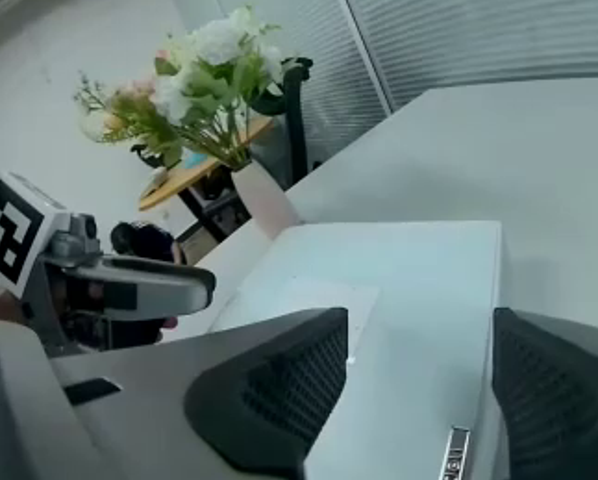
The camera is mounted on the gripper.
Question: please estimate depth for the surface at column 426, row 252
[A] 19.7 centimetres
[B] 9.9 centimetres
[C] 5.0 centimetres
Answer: A

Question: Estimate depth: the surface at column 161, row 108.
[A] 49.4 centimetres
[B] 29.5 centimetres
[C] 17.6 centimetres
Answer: B

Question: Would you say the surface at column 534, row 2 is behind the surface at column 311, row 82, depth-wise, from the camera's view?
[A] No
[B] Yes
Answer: A

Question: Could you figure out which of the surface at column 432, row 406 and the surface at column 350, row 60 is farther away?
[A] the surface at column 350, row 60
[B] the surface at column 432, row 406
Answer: A

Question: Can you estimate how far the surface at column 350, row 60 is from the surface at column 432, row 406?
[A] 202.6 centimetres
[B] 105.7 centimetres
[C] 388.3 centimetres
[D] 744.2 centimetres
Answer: B

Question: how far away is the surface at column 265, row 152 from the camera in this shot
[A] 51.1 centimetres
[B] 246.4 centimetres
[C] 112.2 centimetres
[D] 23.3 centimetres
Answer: B

